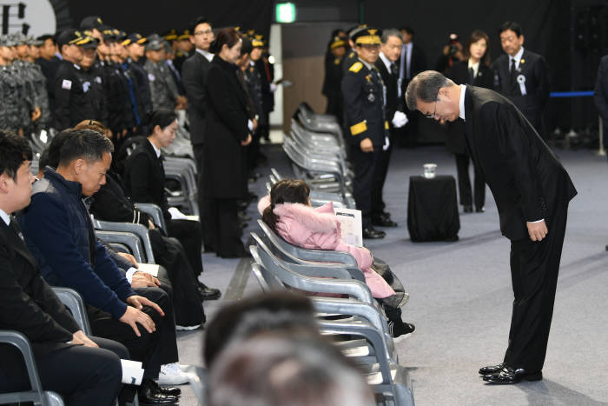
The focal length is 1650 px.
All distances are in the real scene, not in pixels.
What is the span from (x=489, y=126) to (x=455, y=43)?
1671 cm

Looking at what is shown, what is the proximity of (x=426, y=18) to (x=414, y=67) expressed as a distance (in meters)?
1.73

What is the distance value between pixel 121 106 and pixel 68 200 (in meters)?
10.4

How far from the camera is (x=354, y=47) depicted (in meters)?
13.9

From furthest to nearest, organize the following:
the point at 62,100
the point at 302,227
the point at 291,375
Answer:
the point at 62,100 > the point at 302,227 > the point at 291,375

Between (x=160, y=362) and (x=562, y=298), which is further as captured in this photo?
(x=562, y=298)

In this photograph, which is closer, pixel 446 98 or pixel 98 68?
pixel 446 98

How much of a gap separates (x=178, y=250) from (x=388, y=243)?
4.67 m

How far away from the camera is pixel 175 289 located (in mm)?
8394

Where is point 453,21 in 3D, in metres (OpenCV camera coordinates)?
(2.46, -2.98, 27.13)

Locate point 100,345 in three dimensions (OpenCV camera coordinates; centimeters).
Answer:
(-69, 48, 561)

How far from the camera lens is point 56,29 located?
910 inches

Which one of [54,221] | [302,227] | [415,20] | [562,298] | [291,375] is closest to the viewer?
[291,375]

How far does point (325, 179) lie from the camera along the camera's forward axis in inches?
541

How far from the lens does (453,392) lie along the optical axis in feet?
22.7

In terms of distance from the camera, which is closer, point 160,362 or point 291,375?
point 291,375

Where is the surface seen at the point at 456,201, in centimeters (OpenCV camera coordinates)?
(121, -1, 1311)

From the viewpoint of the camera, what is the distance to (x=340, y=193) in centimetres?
1283

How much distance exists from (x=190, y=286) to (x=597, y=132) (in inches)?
667

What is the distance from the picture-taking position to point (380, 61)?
531 inches

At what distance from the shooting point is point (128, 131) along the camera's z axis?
55.6ft

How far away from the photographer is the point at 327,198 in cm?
1049

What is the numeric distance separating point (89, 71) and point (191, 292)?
6.88 metres
